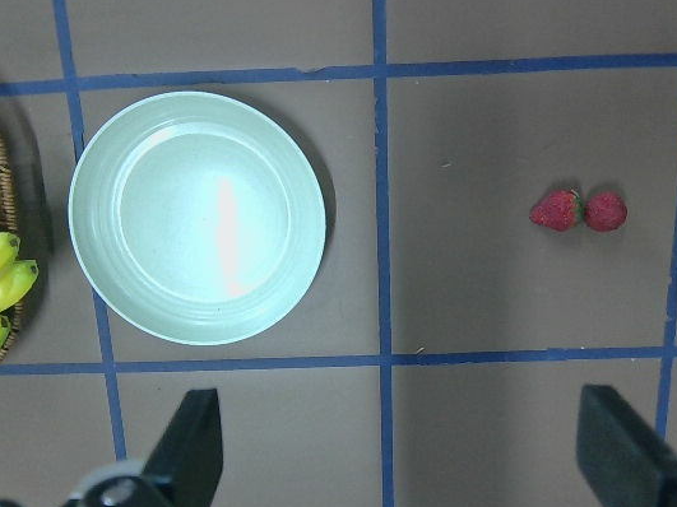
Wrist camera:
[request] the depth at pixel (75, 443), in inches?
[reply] approximately 21 inches
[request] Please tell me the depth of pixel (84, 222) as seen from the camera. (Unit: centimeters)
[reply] approximately 47 centimeters
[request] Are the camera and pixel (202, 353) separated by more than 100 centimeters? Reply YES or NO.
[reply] NO
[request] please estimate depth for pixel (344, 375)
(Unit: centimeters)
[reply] approximately 52 centimeters
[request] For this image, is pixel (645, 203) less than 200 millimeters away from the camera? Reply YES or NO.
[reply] NO
